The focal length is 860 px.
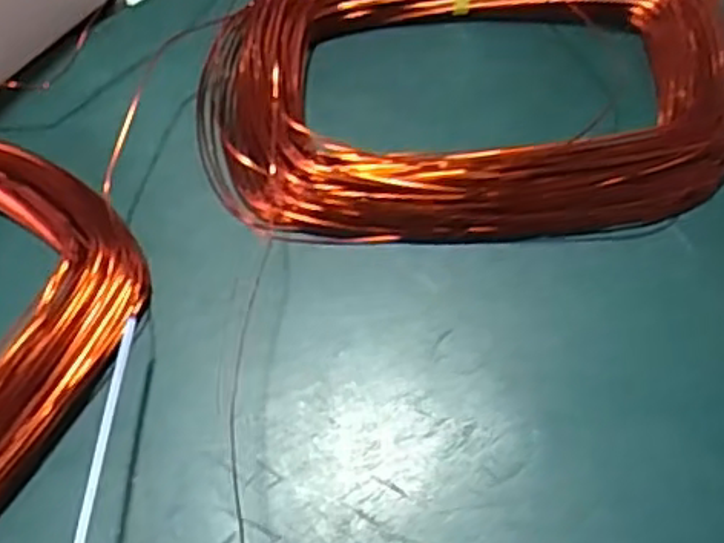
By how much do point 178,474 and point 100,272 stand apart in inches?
2.81

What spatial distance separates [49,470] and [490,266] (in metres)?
0.163

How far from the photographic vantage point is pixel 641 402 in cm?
29.2

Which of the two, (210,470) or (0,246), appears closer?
(210,470)

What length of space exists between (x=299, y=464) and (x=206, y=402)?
1.50 inches

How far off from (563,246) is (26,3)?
0.216 metres

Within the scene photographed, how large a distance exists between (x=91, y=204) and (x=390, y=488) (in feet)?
0.453

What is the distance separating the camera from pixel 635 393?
0.294 m

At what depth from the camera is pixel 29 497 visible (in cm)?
27.1

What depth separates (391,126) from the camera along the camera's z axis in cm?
32.9

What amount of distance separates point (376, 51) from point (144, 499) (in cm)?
18.7

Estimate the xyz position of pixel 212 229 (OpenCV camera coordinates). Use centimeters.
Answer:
(-5.5, -1.5, 31.2)

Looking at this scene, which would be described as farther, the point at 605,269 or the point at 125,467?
the point at 605,269

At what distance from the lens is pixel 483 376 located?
0.285 m

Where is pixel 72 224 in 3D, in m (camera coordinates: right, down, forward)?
(-0.097, -0.016, 0.288)

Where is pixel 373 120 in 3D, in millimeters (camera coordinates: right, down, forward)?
(4, -58, 330)

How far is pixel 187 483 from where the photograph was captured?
271mm

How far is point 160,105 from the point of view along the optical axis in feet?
1.088

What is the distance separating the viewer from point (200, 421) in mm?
280

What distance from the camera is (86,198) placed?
29.2 cm
